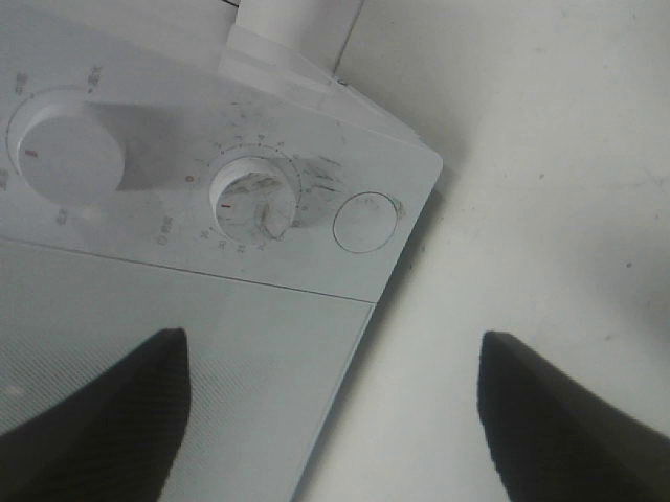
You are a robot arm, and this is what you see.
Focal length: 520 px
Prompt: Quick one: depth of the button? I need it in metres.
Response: 0.272

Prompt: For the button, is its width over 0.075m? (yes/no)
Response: No

